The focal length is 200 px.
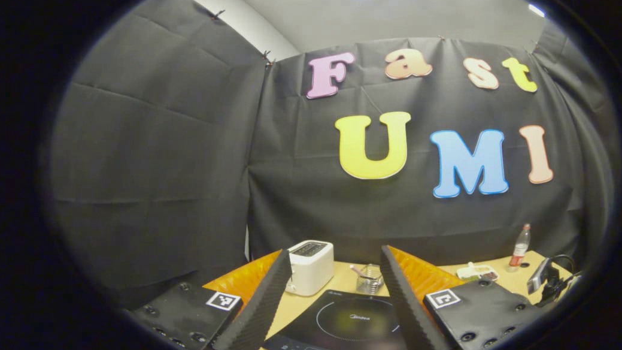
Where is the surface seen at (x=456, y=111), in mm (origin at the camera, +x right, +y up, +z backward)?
(697, 347, -679)

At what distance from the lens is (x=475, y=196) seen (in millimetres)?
613

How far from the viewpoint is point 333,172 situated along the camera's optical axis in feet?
2.983

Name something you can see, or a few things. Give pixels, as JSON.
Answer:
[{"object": "cooktop", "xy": [346, 332]}]

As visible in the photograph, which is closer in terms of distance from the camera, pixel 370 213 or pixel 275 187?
pixel 370 213

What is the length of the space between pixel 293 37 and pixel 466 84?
10.263 ft

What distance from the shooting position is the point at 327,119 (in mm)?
981

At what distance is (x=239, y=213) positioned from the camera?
0.948 meters

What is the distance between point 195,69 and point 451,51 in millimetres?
1539

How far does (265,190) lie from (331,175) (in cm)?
38.7

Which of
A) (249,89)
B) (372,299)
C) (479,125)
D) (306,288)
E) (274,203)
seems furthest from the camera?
(249,89)

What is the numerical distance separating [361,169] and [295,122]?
50.2 cm

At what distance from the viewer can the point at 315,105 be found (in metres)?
1.041

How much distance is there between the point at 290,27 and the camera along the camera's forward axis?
2286 millimetres

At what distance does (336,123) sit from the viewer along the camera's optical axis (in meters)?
0.949

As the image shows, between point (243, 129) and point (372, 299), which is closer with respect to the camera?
point (372, 299)

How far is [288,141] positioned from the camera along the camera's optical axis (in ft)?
3.454

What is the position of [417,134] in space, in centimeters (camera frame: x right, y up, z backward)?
(48.7, 20.9, -76.3)
